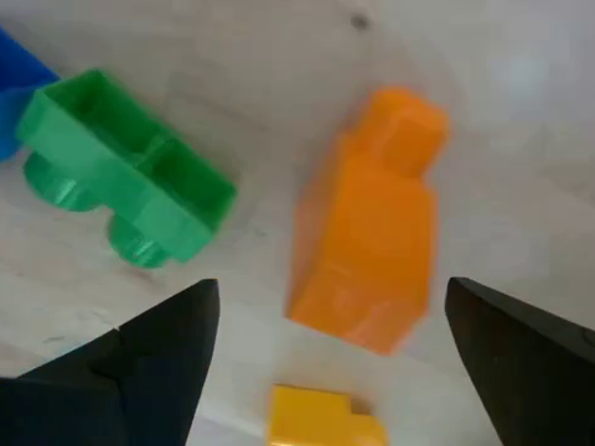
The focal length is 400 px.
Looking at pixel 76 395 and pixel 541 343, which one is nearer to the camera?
pixel 76 395

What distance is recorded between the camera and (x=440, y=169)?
0.15 meters

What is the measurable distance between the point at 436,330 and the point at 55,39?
0.624ft

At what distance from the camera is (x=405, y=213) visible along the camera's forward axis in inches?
4.72

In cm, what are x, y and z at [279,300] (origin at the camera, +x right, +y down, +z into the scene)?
(-0.8, 3.5, 17.9)

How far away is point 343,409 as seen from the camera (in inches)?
7.73

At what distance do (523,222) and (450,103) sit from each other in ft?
0.20

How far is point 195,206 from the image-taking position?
140 mm

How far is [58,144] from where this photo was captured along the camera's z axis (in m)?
0.12

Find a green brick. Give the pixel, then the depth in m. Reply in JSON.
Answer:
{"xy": [124, 185], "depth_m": 0.121}

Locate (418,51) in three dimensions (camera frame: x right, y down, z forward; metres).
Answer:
(0.039, -0.056, 0.131)

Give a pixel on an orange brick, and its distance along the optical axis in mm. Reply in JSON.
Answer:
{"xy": [372, 223], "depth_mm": 112}

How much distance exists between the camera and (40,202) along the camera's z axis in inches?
6.17

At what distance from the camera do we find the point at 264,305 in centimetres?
18.0

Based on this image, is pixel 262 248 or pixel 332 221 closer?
pixel 332 221

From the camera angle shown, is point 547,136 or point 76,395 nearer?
point 76,395

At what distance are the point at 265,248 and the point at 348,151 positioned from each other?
5.9cm

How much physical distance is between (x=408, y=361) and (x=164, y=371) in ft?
0.50

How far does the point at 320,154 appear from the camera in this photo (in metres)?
0.15
